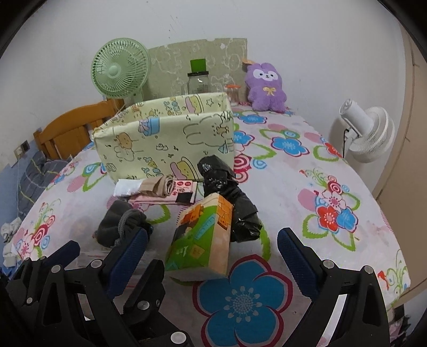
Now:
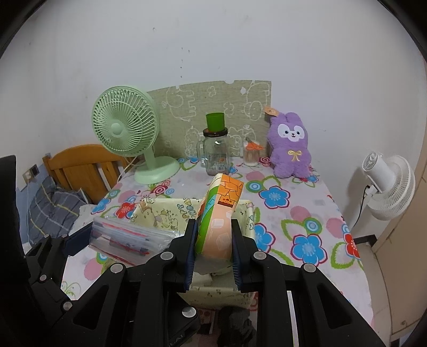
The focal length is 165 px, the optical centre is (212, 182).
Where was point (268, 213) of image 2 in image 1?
[247, 126]
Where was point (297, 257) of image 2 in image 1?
[278, 148]
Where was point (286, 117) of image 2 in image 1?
[261, 66]
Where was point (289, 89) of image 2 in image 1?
[263, 45]
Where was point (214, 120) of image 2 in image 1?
[197, 63]
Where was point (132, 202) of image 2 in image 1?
hidden
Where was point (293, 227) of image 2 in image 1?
[271, 133]
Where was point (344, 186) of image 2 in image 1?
[325, 136]
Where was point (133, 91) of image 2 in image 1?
[130, 41]
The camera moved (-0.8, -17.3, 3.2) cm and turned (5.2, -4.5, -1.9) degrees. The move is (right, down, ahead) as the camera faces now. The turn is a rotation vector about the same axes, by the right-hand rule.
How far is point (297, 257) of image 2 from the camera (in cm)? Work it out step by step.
Same point in image 1: (278, 148)
Lens distortion: too large to triangulate
Depth by eye ≈ 25.4 cm
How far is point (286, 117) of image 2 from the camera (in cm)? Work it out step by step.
Same point in image 1: (261, 66)
Lens distortion: too large to triangulate
Depth by eye ≈ 48.0 cm
